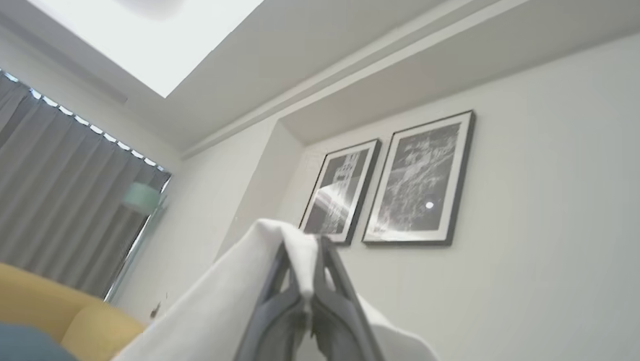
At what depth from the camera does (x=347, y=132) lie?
226.1 centimetres

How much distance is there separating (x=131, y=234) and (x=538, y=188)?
11.380 feet

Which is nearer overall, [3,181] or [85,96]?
[3,181]

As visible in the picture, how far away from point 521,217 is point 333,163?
1.110 meters

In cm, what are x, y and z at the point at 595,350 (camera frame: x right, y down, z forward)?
(68.5, 42.0, 84.1)

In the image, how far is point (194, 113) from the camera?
315.9 cm

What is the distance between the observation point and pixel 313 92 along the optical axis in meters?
2.251

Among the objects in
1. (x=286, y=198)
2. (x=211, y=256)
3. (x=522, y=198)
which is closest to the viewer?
(x=522, y=198)

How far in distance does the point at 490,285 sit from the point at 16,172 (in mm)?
3646

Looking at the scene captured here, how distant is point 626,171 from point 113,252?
3731mm

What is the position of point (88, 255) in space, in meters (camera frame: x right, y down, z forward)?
(-2.166, 0.697, 3.126)

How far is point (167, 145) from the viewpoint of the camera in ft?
12.487

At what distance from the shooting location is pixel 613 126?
114.7 cm

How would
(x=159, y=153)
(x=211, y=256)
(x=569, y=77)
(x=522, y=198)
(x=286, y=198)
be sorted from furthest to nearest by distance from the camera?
(x=159, y=153) > (x=286, y=198) > (x=211, y=256) > (x=569, y=77) > (x=522, y=198)

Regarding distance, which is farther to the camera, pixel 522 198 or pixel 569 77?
pixel 569 77

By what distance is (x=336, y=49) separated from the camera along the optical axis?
210.8 centimetres

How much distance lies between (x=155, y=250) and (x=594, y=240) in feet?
9.249

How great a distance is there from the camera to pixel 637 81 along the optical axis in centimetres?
117.7

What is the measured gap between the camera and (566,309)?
0.936 metres

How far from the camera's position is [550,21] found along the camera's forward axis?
1.371 meters

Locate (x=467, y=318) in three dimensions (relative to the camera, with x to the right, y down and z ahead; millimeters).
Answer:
(469, 438, 1096)

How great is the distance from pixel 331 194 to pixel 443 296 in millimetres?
885

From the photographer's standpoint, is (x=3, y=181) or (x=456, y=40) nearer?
(x=456, y=40)
